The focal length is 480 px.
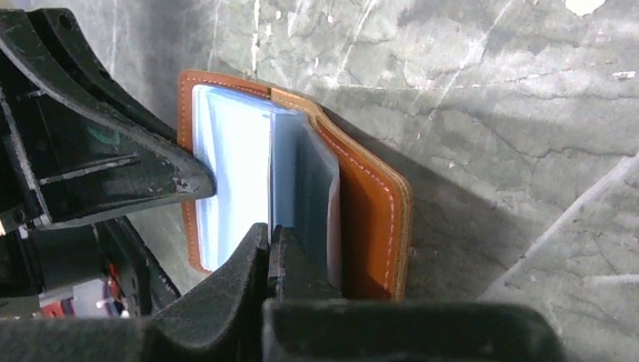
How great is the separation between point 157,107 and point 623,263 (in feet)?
0.842

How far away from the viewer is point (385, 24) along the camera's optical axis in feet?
0.446

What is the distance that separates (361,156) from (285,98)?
0.049m

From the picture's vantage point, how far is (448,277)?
0.450 ft

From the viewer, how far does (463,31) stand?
0.384ft

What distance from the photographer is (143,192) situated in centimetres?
22.2

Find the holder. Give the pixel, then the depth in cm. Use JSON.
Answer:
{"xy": [370, 212], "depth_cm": 14.4}

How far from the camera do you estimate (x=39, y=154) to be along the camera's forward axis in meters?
0.214

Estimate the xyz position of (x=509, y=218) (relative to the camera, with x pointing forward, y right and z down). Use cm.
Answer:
(11.8, 4.6, 0.9)

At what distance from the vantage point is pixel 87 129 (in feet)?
0.716

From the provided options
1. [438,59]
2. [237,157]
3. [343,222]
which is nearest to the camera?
[438,59]

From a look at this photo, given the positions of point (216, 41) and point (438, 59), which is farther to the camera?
point (216, 41)

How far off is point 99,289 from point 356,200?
45.3 cm

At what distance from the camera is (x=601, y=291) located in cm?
10.5

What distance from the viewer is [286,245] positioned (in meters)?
0.121

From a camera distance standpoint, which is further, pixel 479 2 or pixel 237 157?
pixel 237 157

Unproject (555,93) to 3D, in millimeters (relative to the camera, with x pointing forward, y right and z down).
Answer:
(104, 50, -18)

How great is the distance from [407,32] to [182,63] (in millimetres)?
152
